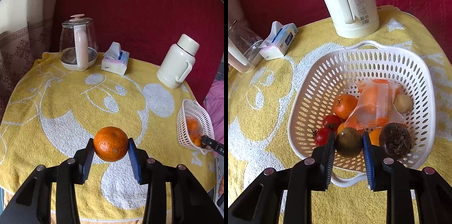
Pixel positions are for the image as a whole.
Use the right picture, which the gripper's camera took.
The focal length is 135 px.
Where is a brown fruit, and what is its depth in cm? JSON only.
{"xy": [348, 142], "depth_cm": 10.9}
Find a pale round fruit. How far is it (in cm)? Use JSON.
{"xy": [403, 104], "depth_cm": 16.5}
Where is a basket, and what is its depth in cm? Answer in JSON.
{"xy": [429, 99], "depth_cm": 12.8}
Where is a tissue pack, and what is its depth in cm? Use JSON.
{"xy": [280, 41], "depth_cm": 33.6}
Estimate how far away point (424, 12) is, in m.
0.558
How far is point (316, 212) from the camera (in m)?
0.152
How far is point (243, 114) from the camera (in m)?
0.301
